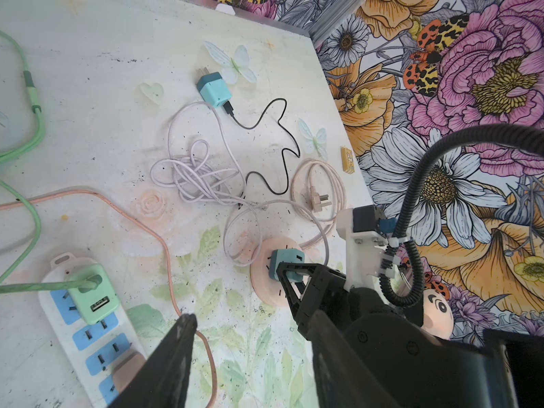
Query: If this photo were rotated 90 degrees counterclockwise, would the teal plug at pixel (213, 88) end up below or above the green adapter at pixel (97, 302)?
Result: Above
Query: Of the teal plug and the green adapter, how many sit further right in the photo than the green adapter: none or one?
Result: One
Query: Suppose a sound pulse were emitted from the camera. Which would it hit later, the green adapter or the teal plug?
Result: The teal plug
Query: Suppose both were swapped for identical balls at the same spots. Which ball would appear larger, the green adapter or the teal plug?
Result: The green adapter
